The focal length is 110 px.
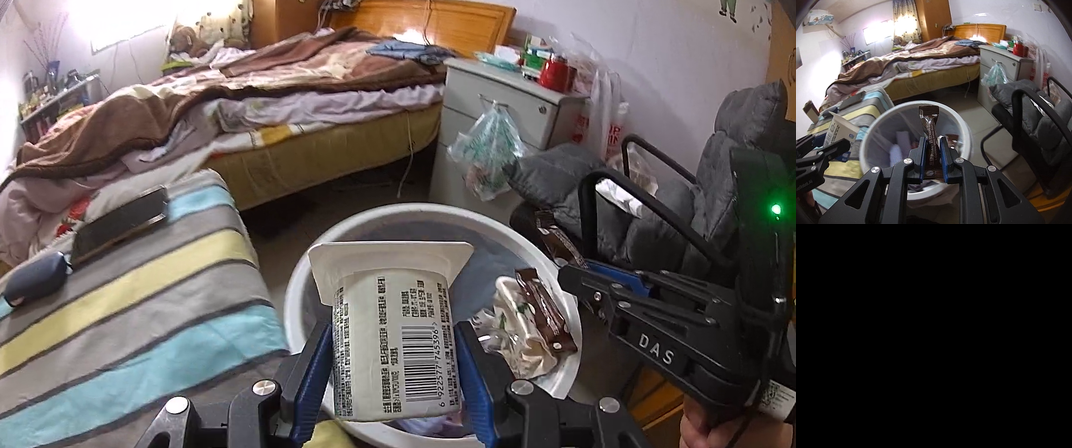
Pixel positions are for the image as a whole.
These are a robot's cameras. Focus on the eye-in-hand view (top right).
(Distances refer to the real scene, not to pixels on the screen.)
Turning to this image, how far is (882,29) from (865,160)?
3013 millimetres

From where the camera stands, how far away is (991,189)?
1.82 inches

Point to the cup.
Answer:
(839, 131)

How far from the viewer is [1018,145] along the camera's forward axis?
26.3 cm

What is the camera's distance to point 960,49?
807 mm

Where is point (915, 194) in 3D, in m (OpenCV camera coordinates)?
(-0.024, 0.120, 0.124)

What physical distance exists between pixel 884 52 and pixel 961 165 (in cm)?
303.7

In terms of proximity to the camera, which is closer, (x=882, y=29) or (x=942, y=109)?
(x=942, y=109)

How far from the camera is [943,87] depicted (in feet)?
2.822

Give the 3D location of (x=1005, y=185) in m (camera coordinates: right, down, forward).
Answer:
(0.049, 0.048, 0.046)

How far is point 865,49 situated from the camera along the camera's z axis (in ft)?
6.655

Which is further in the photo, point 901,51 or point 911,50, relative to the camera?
point 901,51

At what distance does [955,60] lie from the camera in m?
0.789

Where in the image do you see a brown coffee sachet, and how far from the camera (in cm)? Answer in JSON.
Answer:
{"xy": [931, 136], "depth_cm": 11.5}

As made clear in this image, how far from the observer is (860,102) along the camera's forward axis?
364mm

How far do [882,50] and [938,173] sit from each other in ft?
9.981

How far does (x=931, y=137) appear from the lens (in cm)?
11.5

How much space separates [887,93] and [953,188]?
78.8cm

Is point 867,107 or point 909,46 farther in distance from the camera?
point 909,46
